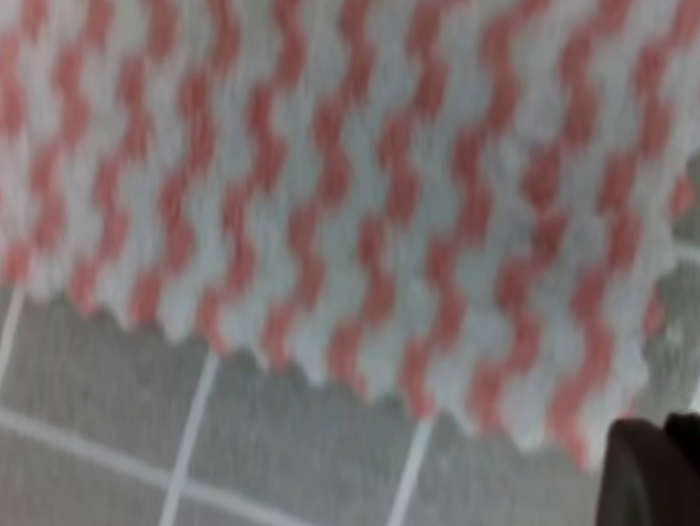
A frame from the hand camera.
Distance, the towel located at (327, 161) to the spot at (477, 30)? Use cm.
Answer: 4.0 centimeters
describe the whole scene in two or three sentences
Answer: a cloth with wavy red and whitish stripes covers the upper part of the view, and its scalloped edge slants down to the right. under it is a grey surface crossed by light lines, like tiles. a dark object, probably part of the gripper, pokes in at the bottom right corner, and the image is quite blurry.
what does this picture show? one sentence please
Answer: a blurry close-up of a red and white striped cloth with a wavy edge, lying on a grey surface with a grid of pale lines.
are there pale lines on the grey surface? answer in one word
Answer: yes
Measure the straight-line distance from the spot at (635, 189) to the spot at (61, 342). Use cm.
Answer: 12.8 centimeters
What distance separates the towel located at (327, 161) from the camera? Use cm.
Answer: 17.6 centimeters
